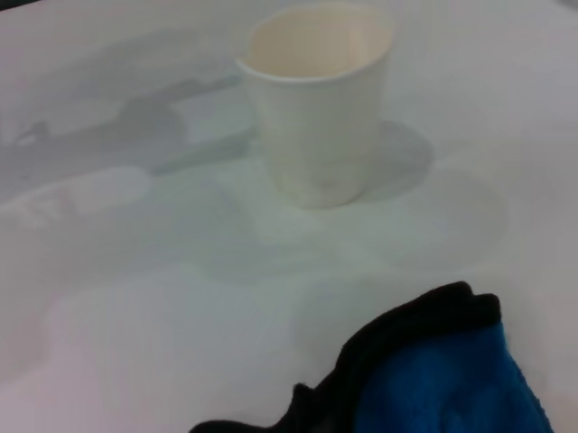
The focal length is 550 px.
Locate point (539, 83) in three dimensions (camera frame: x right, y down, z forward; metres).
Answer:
(0.137, -0.076, 0.310)

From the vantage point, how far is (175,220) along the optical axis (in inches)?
10.41

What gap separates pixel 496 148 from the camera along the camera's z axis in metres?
0.277

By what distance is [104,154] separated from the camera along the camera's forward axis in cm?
30.7

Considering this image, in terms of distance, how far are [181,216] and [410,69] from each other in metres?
0.168

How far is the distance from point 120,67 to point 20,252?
0.540 ft

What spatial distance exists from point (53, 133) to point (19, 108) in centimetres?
4.5

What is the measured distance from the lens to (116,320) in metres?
0.226

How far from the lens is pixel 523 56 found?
331 millimetres

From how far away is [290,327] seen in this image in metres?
0.215

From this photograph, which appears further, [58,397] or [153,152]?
[153,152]

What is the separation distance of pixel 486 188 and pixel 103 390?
0.612ft

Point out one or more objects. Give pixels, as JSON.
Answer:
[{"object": "rag", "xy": [452, 383]}, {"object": "cup", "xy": [315, 98]}]

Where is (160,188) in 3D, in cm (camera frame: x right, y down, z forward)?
(-6.9, -1.5, 28.2)

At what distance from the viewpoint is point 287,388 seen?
0.647 ft

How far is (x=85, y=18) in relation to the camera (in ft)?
1.418

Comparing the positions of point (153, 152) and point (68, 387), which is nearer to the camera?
point (68, 387)
